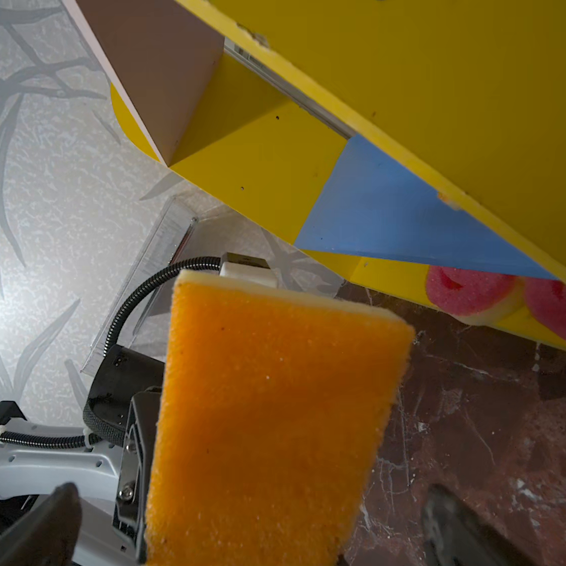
How far is the fingertip position from the blue board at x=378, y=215 (inches)?
=> 13 in
Operator here: in the gripper camera, should I jog up or down to aim at the orange-faced sponge at x=284, y=366?
=> Up
Is the orange-faced sponge at x=284, y=366 positioned to the left or right of the gripper in this frame?
=> Right
